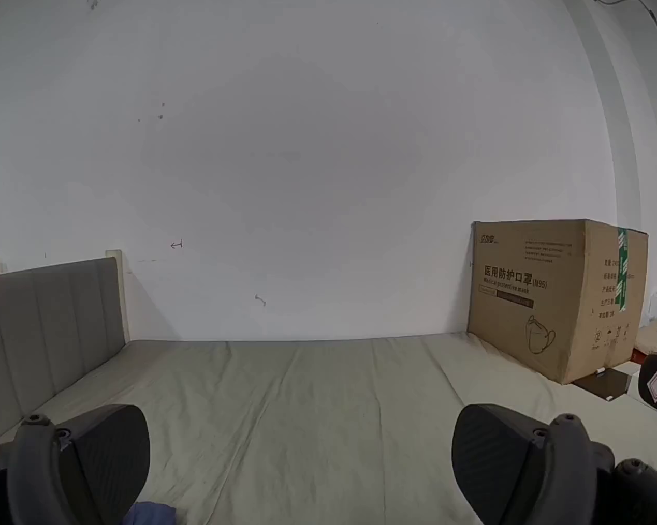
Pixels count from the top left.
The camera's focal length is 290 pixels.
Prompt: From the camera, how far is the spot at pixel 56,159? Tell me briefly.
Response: Looks like 914 mm.

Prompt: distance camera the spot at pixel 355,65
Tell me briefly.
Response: The camera is 1090 mm from the spot at pixel 355,65.

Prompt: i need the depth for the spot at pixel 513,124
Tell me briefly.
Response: Close to 1197 mm.

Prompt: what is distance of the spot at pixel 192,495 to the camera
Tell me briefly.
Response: The depth is 334 mm.

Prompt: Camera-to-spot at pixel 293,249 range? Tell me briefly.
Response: 1115 mm, roughly.

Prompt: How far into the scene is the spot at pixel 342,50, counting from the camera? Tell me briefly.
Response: That's 1078 mm.

